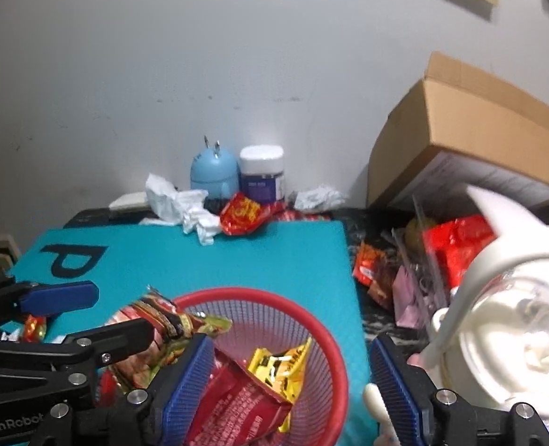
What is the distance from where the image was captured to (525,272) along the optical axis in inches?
4.34

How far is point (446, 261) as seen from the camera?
0.246m

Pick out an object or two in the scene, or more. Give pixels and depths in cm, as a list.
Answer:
- red basket (335, 355): 17.8 cm

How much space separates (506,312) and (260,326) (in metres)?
0.196

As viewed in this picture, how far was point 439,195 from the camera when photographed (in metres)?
0.331

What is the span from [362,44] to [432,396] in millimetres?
464

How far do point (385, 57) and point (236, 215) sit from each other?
33.9 centimetres

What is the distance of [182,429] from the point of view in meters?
0.071

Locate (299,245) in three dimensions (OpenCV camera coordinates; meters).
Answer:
(0.034, 0.030, 0.387)

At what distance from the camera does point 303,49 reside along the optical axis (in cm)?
39.4

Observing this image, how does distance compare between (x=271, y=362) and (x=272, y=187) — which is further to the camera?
(x=272, y=187)

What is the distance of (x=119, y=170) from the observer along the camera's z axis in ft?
1.723

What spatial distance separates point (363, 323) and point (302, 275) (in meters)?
0.092

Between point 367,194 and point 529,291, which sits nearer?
point 529,291

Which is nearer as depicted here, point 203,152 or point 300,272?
point 300,272

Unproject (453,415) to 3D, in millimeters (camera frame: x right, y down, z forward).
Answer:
(50, 52, 55)

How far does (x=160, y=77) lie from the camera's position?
43.2cm

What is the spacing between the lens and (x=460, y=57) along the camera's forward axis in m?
0.352
